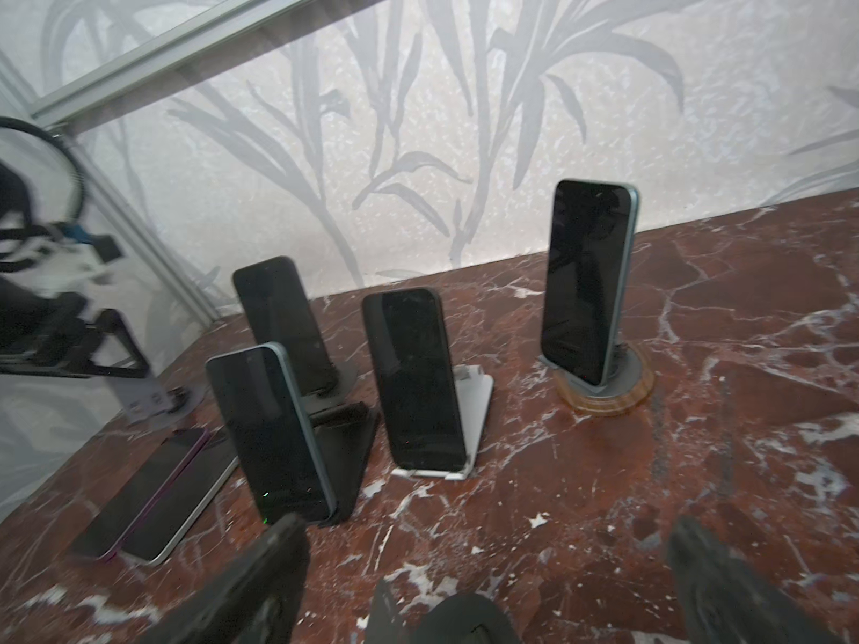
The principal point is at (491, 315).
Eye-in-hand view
Prompt: Find the displacement vector from the gripper fingertips to the phone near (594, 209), in centimeters, with components along the camera axes, x forward, y right, z up.
Response: [16.6, 8.1, 12.8]

